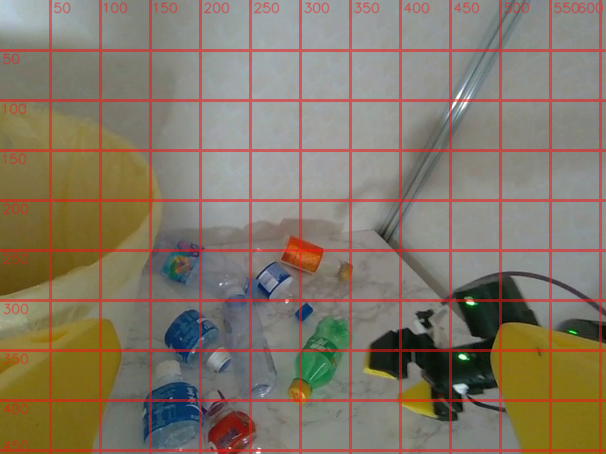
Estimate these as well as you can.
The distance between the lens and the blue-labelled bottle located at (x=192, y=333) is 50.1 centimetres.
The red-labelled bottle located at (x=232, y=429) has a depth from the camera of 42.2 centimetres.
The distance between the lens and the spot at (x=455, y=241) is 89.4 centimetres.
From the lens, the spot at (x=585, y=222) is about 67.2 centimetres away.
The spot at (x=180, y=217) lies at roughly 66.6 centimetres from the camera.
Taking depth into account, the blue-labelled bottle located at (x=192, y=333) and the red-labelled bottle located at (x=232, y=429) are 13.7 centimetres apart.
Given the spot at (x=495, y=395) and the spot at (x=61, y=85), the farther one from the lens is the spot at (x=495, y=395).
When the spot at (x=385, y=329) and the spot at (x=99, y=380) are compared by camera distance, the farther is the spot at (x=385, y=329).
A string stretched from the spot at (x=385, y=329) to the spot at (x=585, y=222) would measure 41.6 centimetres.
